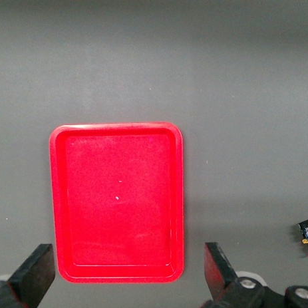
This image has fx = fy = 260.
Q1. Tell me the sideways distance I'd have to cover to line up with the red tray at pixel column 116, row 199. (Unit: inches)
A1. left: 2.1

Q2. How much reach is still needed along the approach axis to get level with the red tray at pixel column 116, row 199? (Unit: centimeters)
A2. 38.1

